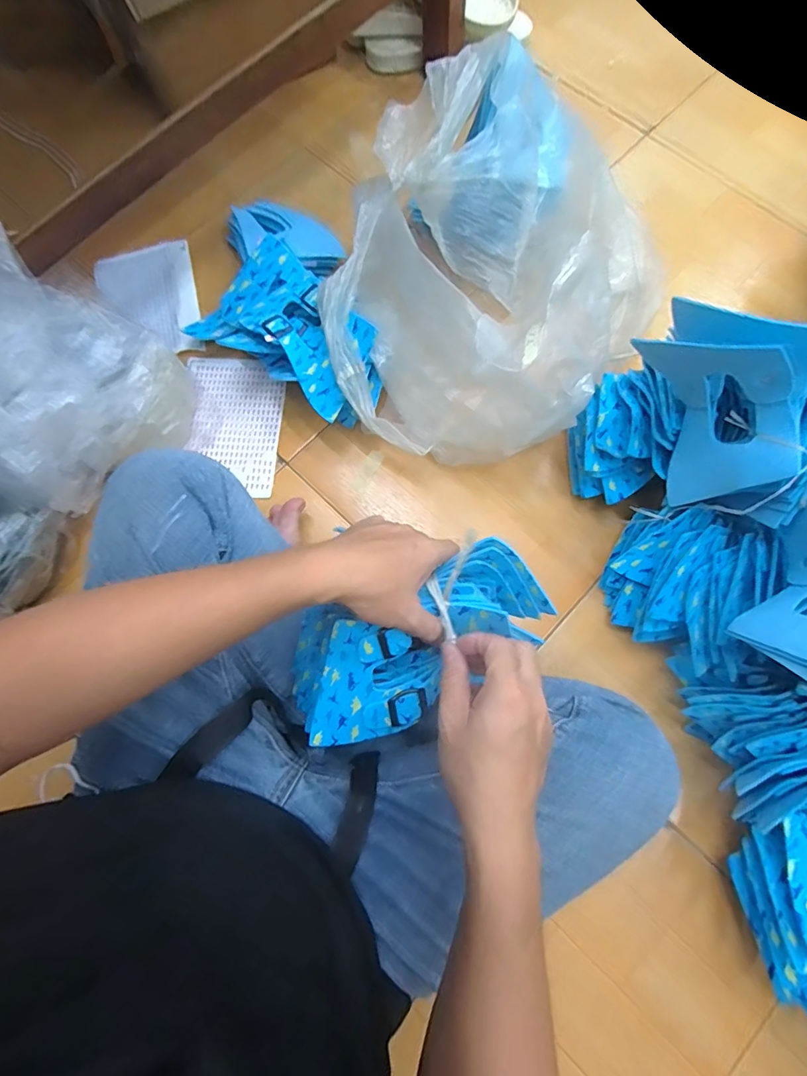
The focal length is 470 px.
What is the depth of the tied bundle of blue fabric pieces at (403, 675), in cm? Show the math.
Opposite edges: (293, 705), (549, 600)
Actual size: about 23.5 cm
Apparent size = sqrt((549 - 293)^2 + (705 - 600)^2) = 277 px
Distance from the camera = focal length * actual size / apparent size = 470 * 23.5 / 277 = 39.9 cm
